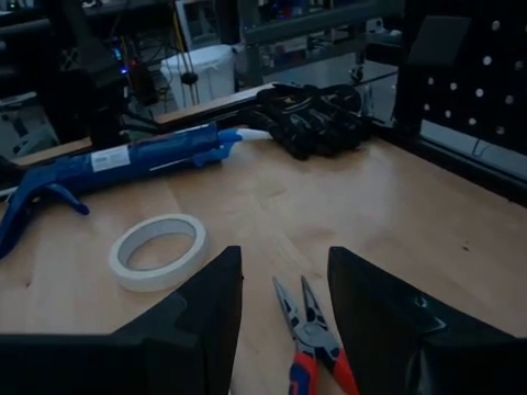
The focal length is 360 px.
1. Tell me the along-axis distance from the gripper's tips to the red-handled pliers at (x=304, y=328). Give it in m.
0.110 meters
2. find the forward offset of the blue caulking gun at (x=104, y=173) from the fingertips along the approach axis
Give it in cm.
37.8 centimeters
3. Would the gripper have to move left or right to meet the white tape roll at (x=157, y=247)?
Left
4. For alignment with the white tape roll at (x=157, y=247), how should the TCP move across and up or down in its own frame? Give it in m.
0.110 meters left, then 0.127 meters down
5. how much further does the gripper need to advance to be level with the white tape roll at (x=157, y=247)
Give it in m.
0.243 meters
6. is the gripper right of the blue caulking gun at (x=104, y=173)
Yes
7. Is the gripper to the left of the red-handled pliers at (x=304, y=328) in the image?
Yes
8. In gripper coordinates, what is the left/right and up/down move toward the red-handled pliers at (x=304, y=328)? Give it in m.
0.029 meters right, then 0.121 meters down
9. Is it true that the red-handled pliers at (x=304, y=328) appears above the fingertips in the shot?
No
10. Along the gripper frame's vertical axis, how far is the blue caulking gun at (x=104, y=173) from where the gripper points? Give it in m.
0.085 meters down
